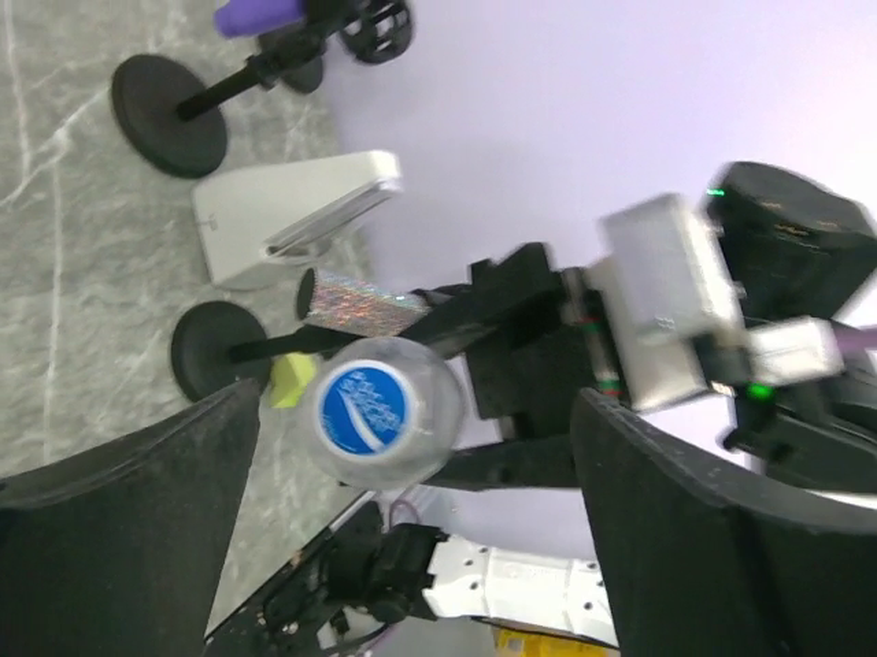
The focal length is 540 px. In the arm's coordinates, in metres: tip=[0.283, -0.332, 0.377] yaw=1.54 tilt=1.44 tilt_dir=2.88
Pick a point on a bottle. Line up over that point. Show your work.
Bottle: at (381, 409)
Spot straight below the gripper: (407, 396)
Offset right in the picture ≈ -0.004 m
Offset up in the picture ≈ -0.004 m
Picture right, in the arm's axes = (cos(yaw), sin(yaw)) = (cos(1.54), sin(1.54)) = (0.031, 1.000)
Picture up, in the arm's axes = (-sin(yaw), cos(yaw)) = (-1.000, 0.031)
Move = offset right × picture right + offset up × picture up = -0.004 × (0.031, 1.000) + (-0.004) × (-1.000, 0.031) = (0.004, -0.004) m
New position = tip + move = (0.283, -0.332) + (0.004, -0.004) = (0.287, -0.336) m
Length of the move = √(0.004² + (-0.004)²) = 0.006 m
Already lined up (within 0.02 m)? 0.006 < 0.02, so yes
